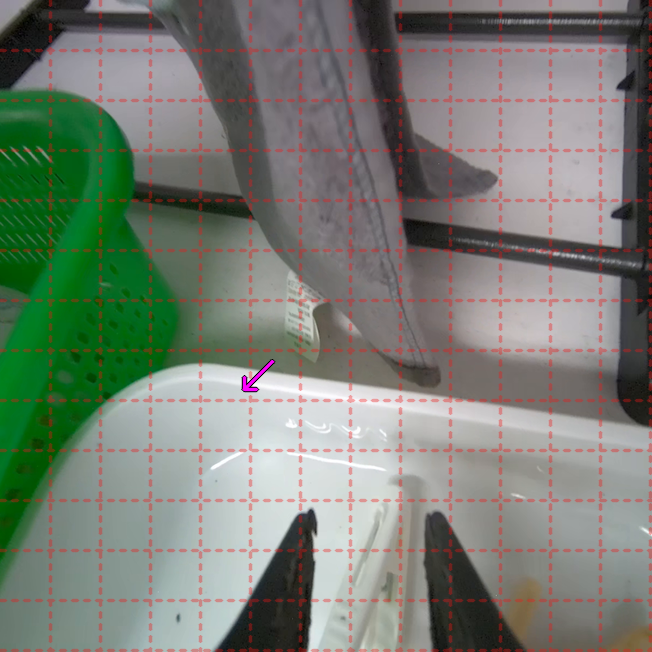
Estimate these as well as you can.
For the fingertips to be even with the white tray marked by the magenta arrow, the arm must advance 4.0 centimeters.
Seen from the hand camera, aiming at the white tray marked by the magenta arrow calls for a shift up.
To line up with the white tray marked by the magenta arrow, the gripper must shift left.
